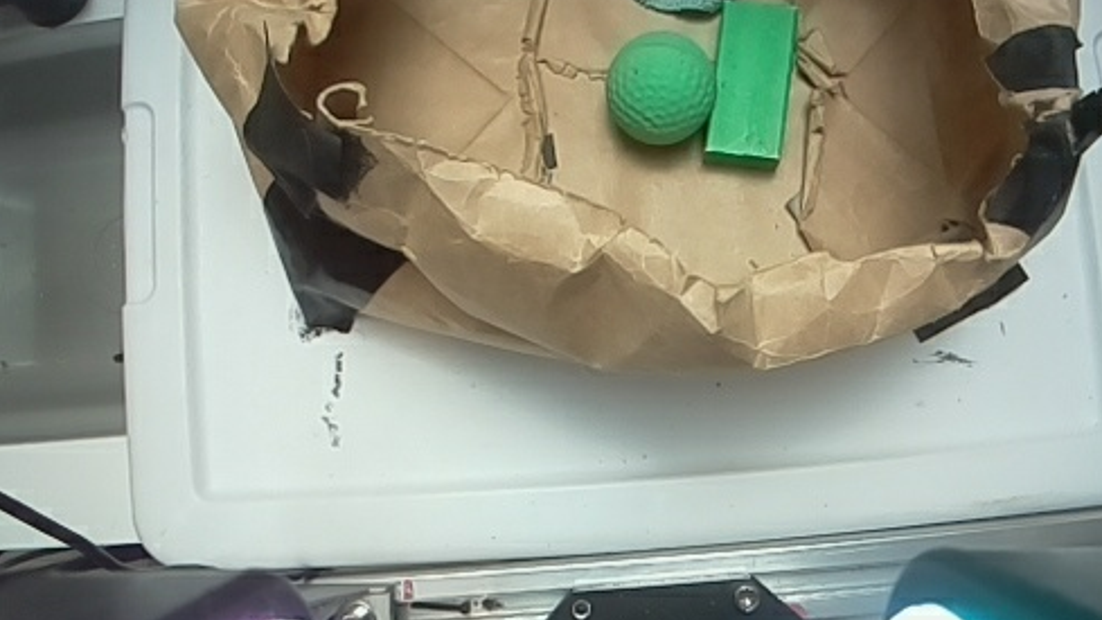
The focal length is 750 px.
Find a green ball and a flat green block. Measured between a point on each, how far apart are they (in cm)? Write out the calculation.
Green ball: at (659, 89), depth ≈ 26.1 cm
Flat green block: at (751, 80), depth ≈ 27.3 cm
Offset across the image ≈ 3.7 cm
Depth offset = 27.3 - 26.1 = 1.2 cm
Straight-line distance = √(offset across the image² + depth offset²) = √(3.7² + 1.2²) = 3.9 cm
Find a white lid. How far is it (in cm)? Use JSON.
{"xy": [636, 449], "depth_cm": 28.3}
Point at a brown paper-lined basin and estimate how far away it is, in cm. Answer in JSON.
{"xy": [636, 310], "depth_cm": 18.1}
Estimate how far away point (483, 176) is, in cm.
17.8
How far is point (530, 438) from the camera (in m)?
0.28
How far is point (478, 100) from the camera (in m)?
0.29
